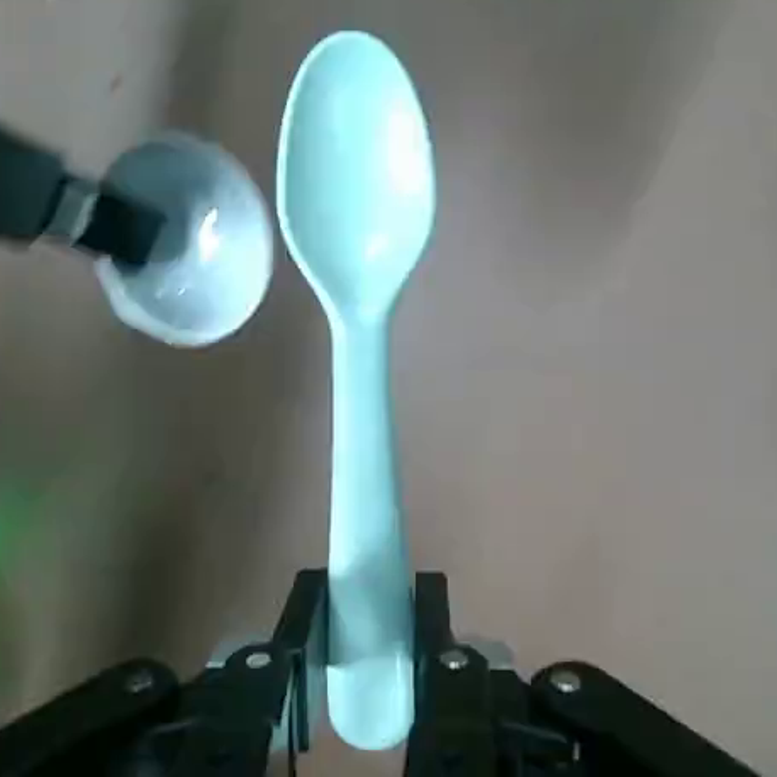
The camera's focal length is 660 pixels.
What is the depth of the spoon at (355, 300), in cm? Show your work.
Real span ~ 14.9 cm
Opposite edges: (355, 33), (355, 745)
Span in the image = 745 - 33 = 712 px
Depth = focal length * real span / span in the image = 660 * 14.9 / 712 = 13.8 cm
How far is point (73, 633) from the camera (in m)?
0.577
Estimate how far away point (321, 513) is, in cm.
46.6
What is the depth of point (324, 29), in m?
0.370
